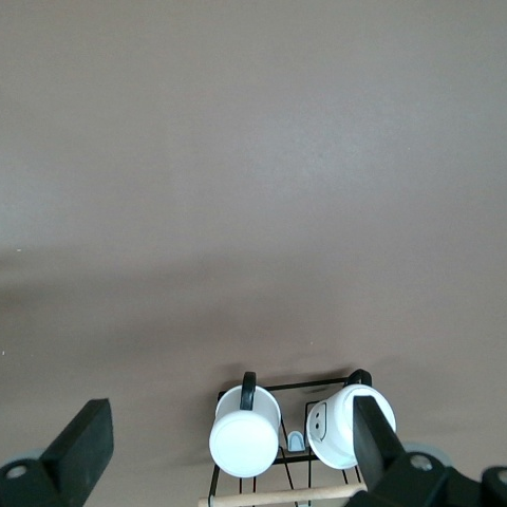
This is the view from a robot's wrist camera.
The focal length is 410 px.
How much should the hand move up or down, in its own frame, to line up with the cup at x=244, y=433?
20.0 cm down
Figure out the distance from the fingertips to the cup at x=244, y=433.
37.7 cm
